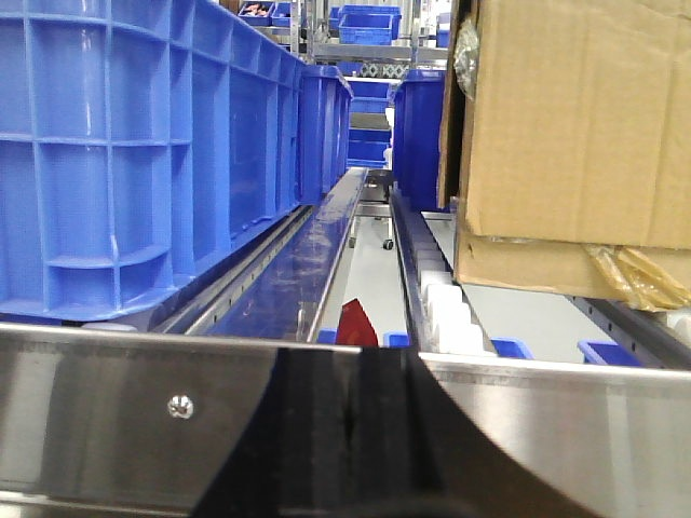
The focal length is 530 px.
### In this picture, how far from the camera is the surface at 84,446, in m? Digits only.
0.194

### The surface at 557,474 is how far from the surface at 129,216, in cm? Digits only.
21.4

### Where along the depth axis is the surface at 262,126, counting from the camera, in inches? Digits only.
17.8

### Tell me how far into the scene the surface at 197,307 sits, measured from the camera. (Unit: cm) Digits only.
30.6

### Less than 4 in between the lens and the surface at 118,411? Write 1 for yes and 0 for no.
0

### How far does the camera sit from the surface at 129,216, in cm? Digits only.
25.0

